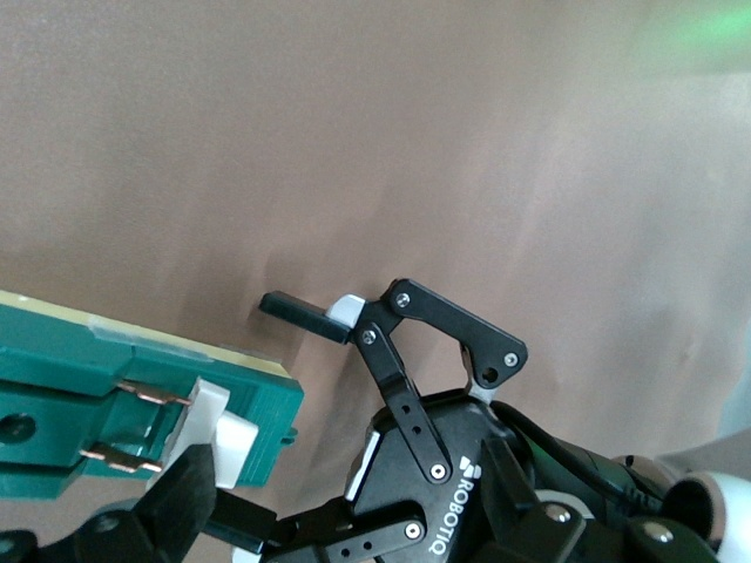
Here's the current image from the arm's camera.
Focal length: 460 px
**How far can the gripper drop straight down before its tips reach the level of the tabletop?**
57 mm

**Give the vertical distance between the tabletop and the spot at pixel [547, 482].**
97 mm

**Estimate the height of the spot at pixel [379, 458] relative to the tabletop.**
57 mm

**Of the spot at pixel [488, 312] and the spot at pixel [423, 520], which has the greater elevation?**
The spot at pixel [423, 520]

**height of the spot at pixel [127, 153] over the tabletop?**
0 mm

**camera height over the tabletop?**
185 mm

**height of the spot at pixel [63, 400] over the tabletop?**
46 mm

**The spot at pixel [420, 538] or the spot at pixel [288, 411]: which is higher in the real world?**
The spot at pixel [420, 538]

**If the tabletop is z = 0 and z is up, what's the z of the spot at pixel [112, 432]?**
36 mm

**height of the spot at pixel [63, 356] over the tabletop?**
44 mm

